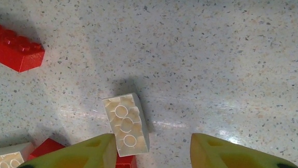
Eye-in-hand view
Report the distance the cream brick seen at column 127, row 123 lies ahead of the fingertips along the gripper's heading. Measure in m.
Roughly 0.088 meters.

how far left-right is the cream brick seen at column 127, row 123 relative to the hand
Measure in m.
Left 0.024 meters.

